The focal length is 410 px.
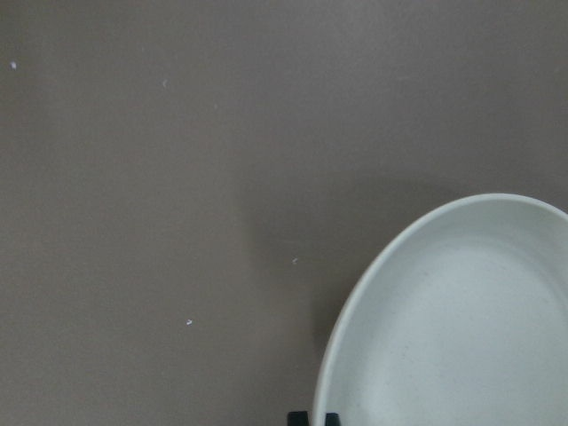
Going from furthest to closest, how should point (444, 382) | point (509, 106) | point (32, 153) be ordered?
point (509, 106) > point (444, 382) > point (32, 153)

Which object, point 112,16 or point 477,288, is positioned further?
point 477,288

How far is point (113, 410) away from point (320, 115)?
15.9cm

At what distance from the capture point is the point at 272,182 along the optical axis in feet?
0.629

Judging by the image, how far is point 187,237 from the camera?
18.2 cm

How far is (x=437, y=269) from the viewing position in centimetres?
19.2

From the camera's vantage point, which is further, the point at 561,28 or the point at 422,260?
the point at 561,28

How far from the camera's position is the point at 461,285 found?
0.647 feet

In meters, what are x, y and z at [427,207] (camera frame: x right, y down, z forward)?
(0.073, -0.004, 0.210)

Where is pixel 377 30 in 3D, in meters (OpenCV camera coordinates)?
(0.047, -0.093, 0.207)

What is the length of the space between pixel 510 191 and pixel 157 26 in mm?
195

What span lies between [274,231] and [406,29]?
12.4 cm

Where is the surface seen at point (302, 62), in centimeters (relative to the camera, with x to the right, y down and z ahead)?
(0.9, -7.3, 19.8)

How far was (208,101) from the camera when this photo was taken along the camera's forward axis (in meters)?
0.187

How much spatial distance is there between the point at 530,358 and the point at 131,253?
7.88 inches

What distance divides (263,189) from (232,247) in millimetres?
30

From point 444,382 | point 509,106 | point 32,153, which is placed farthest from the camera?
point 509,106

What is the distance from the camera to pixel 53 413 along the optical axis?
167mm

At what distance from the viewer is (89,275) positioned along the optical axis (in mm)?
173

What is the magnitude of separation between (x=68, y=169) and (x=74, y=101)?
1.15 inches

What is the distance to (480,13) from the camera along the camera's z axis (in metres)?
0.221

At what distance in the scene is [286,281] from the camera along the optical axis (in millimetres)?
191

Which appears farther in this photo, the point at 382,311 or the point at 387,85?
the point at 387,85
